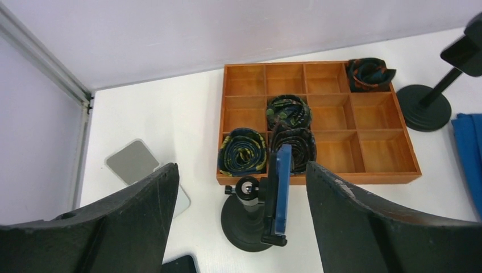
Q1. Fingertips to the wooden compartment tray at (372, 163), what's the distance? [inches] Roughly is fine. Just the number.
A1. 16

